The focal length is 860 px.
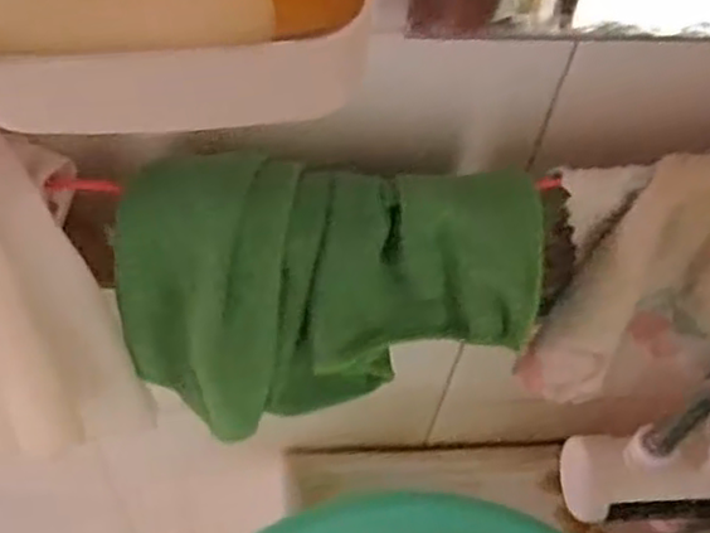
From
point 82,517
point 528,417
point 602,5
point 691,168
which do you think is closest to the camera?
point 691,168

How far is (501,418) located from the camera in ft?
2.136

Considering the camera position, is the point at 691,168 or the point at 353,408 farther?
the point at 353,408

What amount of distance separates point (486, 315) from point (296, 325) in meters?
0.085

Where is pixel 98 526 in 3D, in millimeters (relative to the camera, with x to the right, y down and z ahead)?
(-240, 243, 790)

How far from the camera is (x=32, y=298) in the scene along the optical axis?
0.344 meters

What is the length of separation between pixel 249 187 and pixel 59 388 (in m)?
0.124

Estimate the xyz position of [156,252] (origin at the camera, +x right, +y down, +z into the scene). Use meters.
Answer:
(-0.083, -0.006, 0.356)

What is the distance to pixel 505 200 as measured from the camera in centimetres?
35.9

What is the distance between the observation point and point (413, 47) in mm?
341

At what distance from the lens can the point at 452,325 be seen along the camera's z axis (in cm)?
39.4

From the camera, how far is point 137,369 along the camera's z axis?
40.1 cm

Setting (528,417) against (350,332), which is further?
(528,417)

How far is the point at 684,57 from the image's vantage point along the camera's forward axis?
354 millimetres

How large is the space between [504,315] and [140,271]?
0.523ft

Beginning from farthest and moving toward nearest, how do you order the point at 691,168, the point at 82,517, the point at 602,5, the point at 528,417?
the point at 602,5 → the point at 82,517 → the point at 528,417 → the point at 691,168

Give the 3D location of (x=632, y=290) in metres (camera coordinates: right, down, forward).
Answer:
(0.122, 0.011, 0.385)

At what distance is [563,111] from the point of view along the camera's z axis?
0.384 metres

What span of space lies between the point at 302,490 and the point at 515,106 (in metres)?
0.388

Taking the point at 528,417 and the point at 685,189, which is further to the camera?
the point at 528,417

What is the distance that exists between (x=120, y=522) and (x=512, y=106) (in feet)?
1.902

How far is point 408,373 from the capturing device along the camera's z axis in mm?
669

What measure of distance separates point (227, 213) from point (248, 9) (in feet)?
0.377
